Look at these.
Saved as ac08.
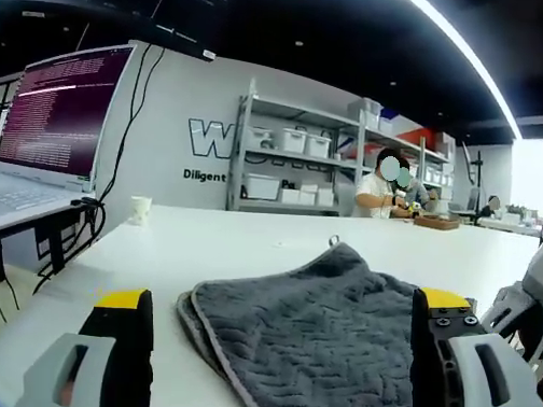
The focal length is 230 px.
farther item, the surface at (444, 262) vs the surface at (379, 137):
The surface at (379, 137).
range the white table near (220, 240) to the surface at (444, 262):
2 feet.
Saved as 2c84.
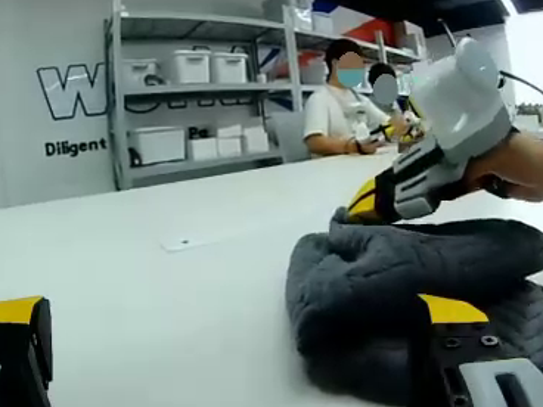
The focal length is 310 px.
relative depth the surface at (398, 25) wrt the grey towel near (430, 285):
14 feet.
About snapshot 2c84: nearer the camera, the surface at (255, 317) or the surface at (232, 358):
The surface at (232, 358).
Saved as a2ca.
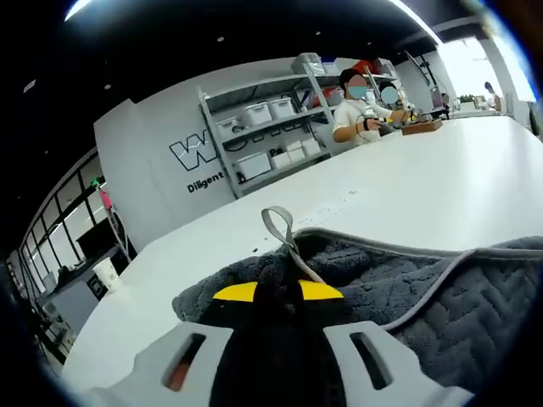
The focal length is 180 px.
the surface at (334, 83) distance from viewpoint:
9 feet.
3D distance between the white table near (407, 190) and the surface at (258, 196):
2 feet.
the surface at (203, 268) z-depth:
1 foot.
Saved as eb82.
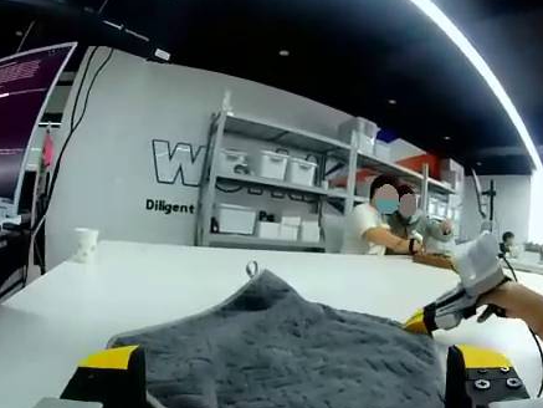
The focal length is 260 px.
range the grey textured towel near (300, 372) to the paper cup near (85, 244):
2 feet.
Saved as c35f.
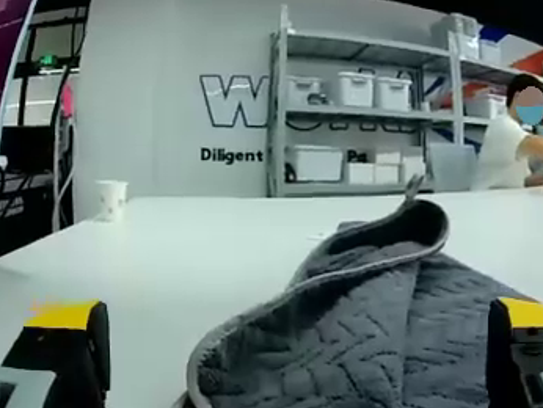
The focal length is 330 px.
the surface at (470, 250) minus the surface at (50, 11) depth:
-7 feet.
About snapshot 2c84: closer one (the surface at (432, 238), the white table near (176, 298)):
The surface at (432, 238).
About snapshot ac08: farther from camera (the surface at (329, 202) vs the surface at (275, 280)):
The surface at (329, 202).
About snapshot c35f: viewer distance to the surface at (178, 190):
9 feet.
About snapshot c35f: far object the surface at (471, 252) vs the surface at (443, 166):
The surface at (443, 166).
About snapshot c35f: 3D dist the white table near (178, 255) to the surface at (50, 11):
12 feet.
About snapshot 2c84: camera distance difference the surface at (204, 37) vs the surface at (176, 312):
8 feet.
